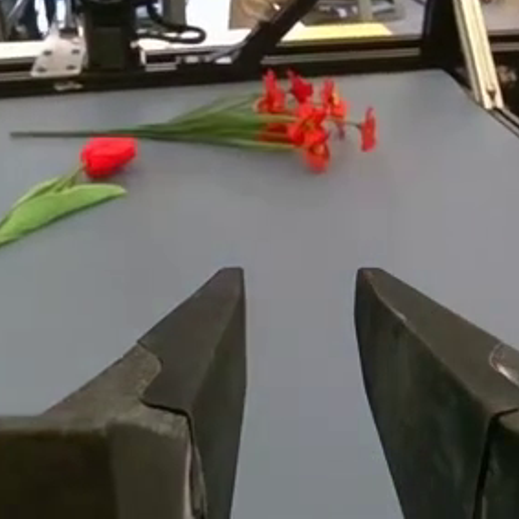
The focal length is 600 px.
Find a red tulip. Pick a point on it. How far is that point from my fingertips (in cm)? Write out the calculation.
Where the fingertips would meet: pixel (301, 298), depth ≈ 11.0 cm
Red tulip: pixel (105, 151), depth ≈ 45.8 cm
Forward = object depth − fingertip depth = 45.8 − 11.0 = 34.8 cm
Right of the fingertips ≈ -11.9 cm
Down from the fingertips ≈ -5.2 cm
Straight-line distance = √(forward² + right² + down²) = √(34.8² + (-11.9)² + (-5.2)²) = 37.1 cm
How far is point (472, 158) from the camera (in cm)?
49.7
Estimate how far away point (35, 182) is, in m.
0.464
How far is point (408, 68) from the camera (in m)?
0.672
